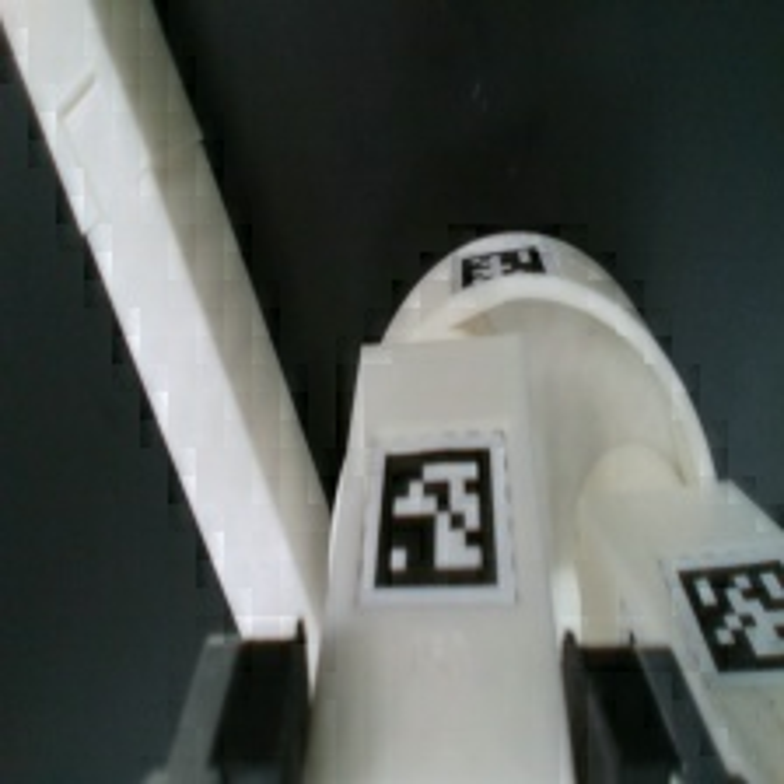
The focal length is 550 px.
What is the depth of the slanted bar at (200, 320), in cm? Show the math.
Real size ≈ 3.4 cm
Edges: (132, 347), (253, 300)
Size in pixels = √((253 − 132)² + (347 − 300)²) = 130 px
Depth = focal length × real size ÷ size in pixels = 550 × 3.4 ÷ 130 = 14.4 cm
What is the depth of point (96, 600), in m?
0.197
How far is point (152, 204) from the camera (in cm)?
13.7
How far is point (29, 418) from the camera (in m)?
0.186
